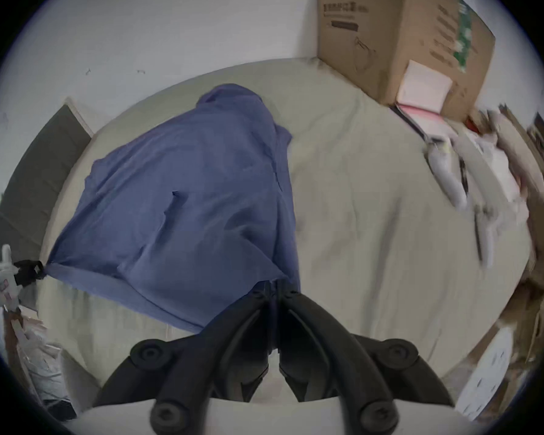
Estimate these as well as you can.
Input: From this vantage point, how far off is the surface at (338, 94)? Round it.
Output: Approximately 37 cm
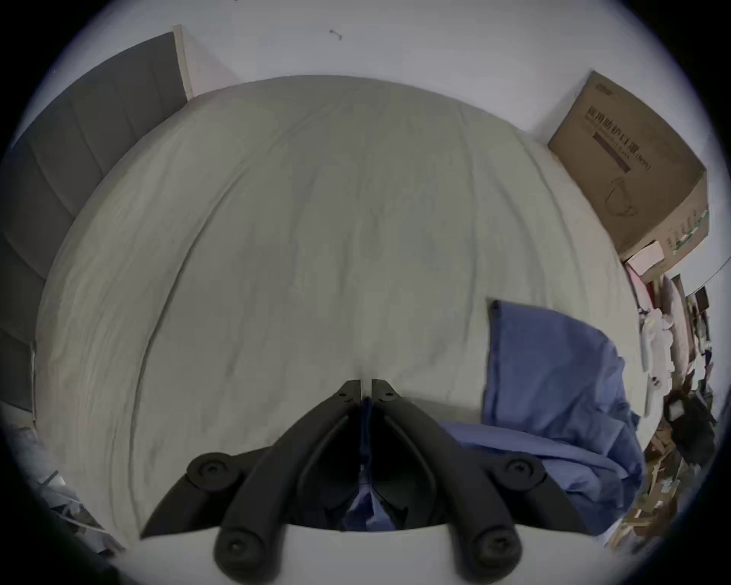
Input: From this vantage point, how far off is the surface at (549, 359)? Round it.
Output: Approximately 16 cm
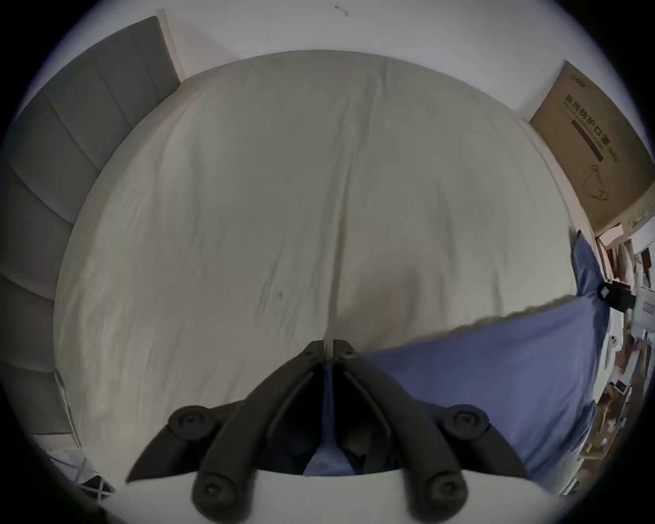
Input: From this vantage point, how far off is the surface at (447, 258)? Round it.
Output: Approximately 13 cm
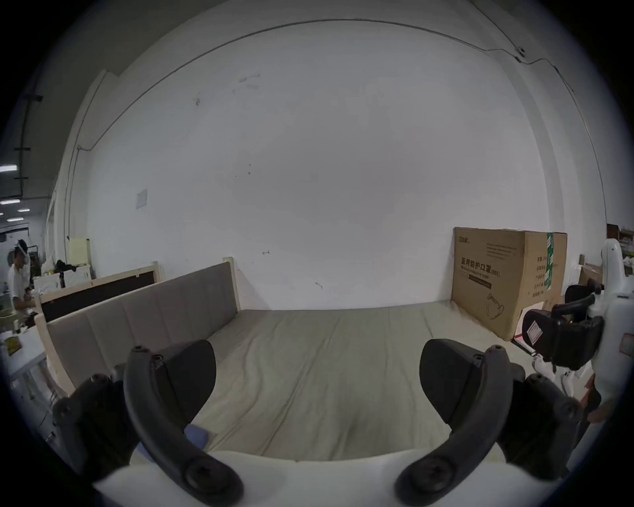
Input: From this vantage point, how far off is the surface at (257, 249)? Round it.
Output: Approximately 119 cm
